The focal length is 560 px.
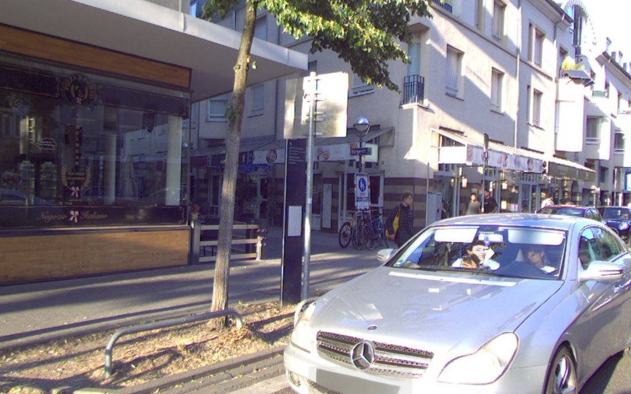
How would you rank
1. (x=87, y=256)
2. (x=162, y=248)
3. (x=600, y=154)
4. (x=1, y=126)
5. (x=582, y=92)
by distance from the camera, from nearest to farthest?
(x=87, y=256) → (x=162, y=248) → (x=1, y=126) → (x=582, y=92) → (x=600, y=154)

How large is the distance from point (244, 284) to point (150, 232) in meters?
2.08

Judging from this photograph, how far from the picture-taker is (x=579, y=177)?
32.7 metres

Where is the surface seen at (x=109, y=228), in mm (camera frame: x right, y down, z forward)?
(-3426, 503, 9035)

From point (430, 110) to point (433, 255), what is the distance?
1316cm

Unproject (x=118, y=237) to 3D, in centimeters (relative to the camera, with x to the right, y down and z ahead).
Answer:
(-333, 67, 924)

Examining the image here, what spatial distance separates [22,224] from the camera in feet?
26.1

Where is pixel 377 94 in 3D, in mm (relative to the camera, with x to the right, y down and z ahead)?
(2073, -3340, 18927)

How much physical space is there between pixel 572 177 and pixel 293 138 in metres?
27.3

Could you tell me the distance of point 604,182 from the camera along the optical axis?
3641 cm

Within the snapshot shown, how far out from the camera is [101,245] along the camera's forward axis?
353 inches

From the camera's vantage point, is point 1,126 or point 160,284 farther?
point 1,126

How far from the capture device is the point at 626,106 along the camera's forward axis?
133 feet

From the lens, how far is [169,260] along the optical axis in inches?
396

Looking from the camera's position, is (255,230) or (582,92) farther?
(582,92)

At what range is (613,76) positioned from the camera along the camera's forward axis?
38.4 meters

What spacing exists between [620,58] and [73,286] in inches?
1525

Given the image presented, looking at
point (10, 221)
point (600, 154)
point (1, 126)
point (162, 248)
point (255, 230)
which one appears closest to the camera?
point (10, 221)

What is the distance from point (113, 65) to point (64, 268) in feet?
10.8

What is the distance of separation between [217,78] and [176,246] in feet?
11.9

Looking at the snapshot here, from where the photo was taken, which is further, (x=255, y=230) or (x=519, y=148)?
(x=519, y=148)

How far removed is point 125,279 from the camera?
871 centimetres

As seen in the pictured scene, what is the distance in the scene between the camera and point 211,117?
92.9 ft
